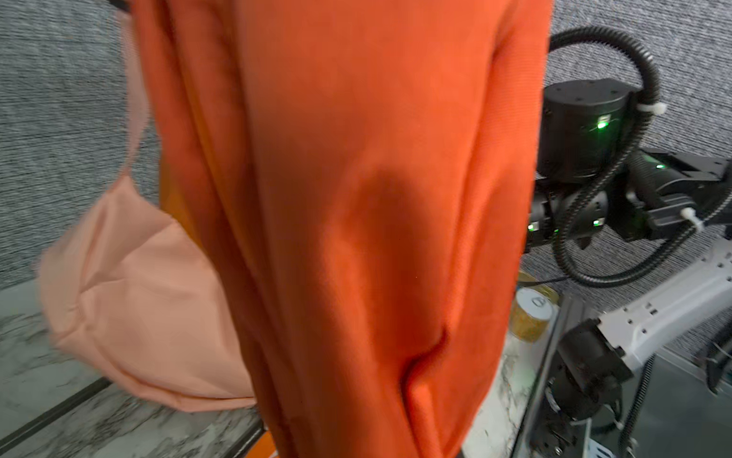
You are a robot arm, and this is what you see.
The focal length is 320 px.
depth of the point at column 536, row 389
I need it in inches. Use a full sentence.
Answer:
Seen from the camera, the point at column 536, row 389 lies at a depth of 19.2 inches.
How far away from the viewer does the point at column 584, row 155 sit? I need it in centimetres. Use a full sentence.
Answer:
In this image, the depth of the point at column 584, row 155 is roughly 22.1 centimetres.
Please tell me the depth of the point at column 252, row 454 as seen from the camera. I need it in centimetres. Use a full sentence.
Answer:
In this image, the depth of the point at column 252, row 454 is roughly 38.9 centimetres.
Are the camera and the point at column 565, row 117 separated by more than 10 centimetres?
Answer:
yes
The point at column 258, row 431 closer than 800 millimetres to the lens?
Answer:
yes
